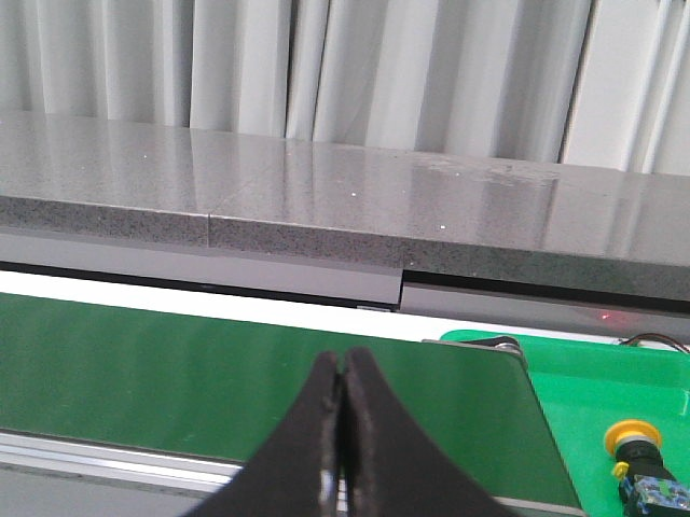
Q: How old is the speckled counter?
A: Can't tell from the photo
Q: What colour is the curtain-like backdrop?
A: White or light grey
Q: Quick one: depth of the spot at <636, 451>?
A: roughly 37.7 cm
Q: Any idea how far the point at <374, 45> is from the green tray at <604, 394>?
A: roughly 85.2 cm
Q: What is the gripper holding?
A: The gripper doesn't appear to be holding anything.
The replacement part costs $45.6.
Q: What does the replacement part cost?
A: $45.6
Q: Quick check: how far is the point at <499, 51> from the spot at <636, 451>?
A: roughly 88.0 cm
